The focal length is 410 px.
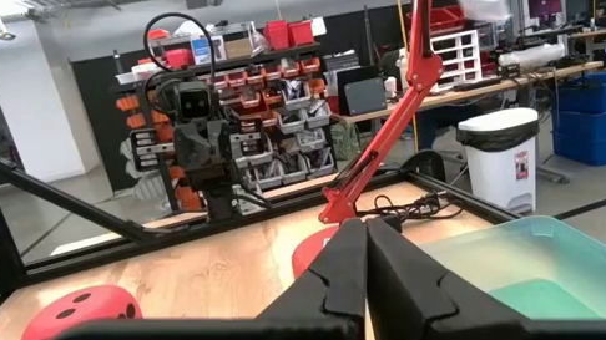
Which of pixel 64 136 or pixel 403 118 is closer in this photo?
pixel 403 118

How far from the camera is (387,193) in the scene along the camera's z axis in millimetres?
755

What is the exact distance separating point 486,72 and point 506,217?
242.0 centimetres

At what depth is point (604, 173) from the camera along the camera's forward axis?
2.573m

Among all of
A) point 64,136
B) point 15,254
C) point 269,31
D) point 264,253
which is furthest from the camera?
point 64,136

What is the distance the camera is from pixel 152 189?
2895 millimetres

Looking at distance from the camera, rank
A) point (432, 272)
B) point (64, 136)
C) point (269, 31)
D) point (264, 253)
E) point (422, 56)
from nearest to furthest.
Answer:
point (432, 272) → point (422, 56) → point (264, 253) → point (269, 31) → point (64, 136)

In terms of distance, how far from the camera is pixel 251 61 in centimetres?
221.6

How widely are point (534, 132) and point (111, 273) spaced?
215.5 cm

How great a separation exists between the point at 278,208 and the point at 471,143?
5.784 feet

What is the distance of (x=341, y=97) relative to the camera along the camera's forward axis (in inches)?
91.44

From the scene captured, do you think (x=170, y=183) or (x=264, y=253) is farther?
(x=170, y=183)

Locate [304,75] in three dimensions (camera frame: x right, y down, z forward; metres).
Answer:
(0.013, -0.533, 2.269)

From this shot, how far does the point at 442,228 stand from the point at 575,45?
5.272 m

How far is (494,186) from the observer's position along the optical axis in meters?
2.199

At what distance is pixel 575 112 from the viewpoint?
9.179 ft

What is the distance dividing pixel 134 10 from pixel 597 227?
489.4 cm

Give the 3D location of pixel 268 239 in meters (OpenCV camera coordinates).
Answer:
(-0.055, 0.115, 0.671)

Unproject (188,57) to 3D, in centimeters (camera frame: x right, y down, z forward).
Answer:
(-65.3, -64.6, 234.8)

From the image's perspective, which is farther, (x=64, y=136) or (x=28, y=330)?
(x=64, y=136)

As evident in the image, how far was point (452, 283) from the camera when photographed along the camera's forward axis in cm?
6.7

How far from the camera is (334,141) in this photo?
2589mm

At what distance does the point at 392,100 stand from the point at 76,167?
13.373 ft
